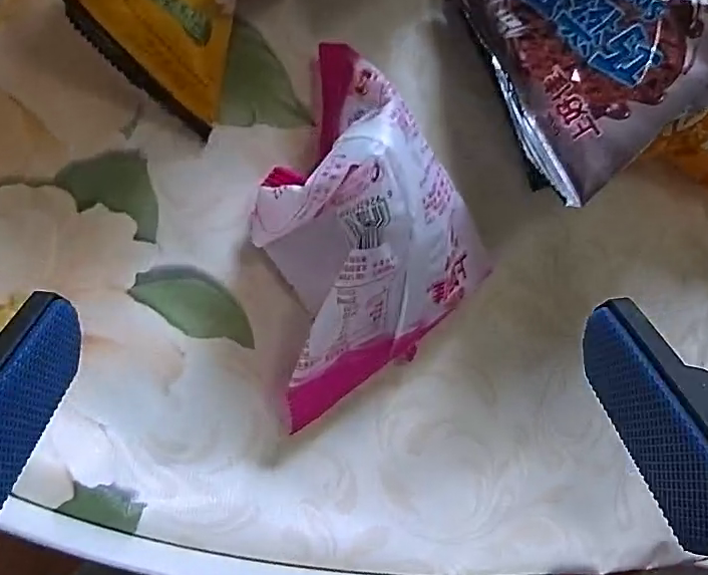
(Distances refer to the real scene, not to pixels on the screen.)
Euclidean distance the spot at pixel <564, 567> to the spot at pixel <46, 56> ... 11 inches
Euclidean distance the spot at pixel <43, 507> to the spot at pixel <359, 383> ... 4 inches
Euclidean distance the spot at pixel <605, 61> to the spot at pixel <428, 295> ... 4 inches
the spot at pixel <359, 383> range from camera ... 8 inches
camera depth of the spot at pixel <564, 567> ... 10 inches
